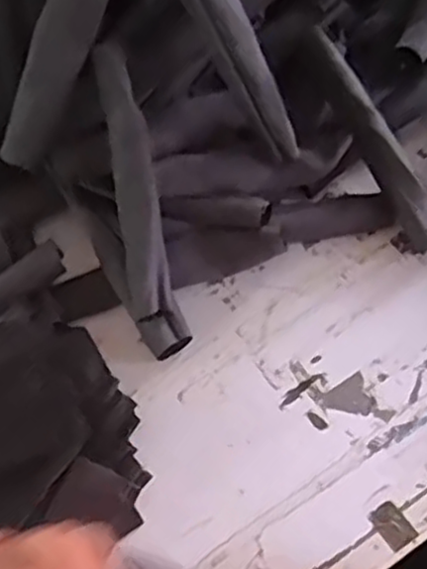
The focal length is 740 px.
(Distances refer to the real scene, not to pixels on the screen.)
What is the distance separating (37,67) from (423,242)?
31.1 centimetres

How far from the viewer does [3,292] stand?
0.562 metres

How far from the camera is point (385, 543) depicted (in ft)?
1.622

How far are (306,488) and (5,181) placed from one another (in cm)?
35.4

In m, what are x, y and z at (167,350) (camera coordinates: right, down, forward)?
(-0.034, 0.051, 0.559)

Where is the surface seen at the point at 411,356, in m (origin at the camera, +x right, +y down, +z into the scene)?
(0.152, 0.056, 0.561)

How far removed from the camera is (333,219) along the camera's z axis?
61.9 cm

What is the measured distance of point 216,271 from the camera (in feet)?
1.945

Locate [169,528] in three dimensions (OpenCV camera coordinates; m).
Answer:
(-0.031, 0.172, 0.501)

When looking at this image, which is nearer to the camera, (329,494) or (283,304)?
(329,494)

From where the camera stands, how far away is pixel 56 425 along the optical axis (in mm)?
512

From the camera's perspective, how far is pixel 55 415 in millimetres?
513

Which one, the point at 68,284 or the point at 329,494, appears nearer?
the point at 329,494

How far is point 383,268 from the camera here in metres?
0.602

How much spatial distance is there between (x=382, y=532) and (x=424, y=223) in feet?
0.792

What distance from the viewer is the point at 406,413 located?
1.767ft

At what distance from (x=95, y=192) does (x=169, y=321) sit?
0.120 m

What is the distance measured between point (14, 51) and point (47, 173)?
0.088 m

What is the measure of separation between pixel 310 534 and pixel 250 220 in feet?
0.770

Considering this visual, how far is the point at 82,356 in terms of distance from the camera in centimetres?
53.5
